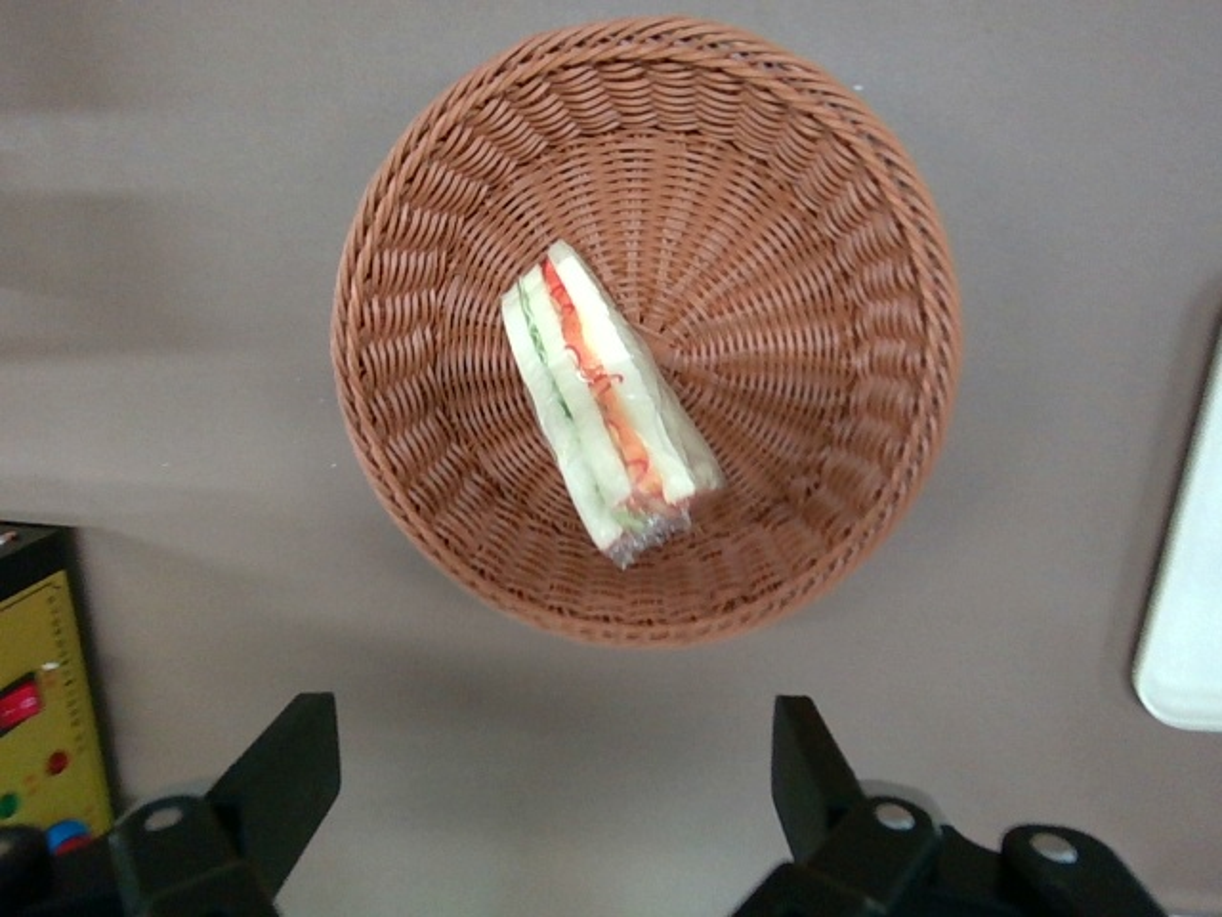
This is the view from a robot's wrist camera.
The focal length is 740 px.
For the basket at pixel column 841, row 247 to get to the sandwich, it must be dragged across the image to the left.
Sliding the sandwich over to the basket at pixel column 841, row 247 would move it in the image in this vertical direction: up.
